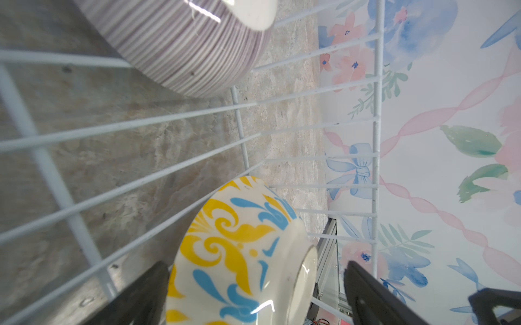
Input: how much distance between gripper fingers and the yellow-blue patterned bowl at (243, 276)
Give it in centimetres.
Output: 0.9
